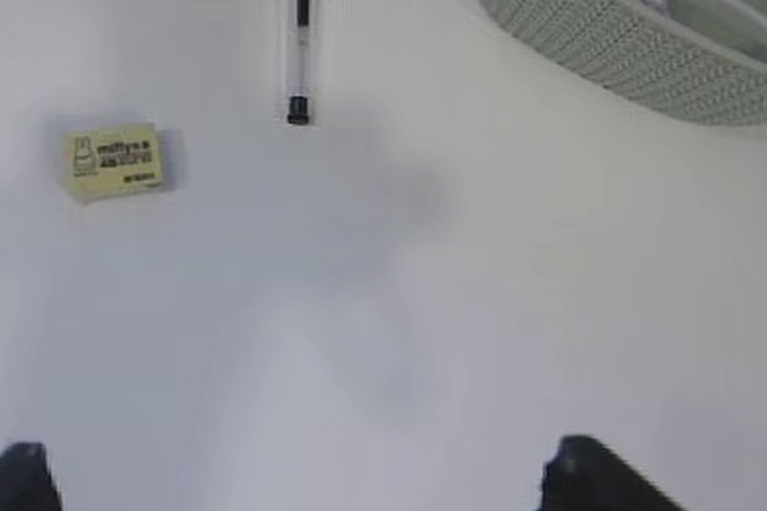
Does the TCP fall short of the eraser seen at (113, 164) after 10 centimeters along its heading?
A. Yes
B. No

A

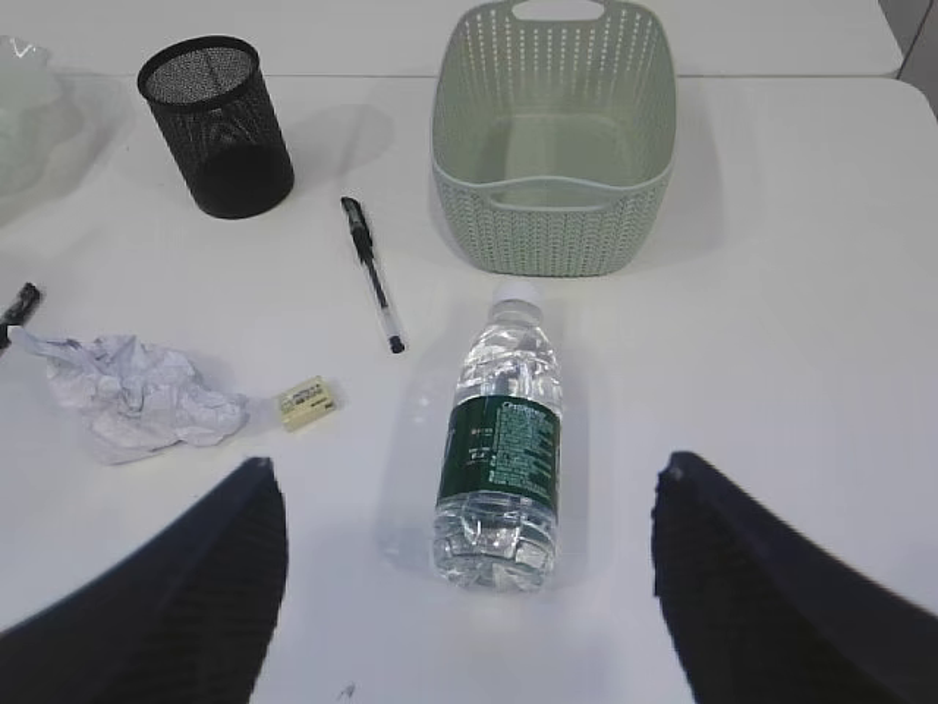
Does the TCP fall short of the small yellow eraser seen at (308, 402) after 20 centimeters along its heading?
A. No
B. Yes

B

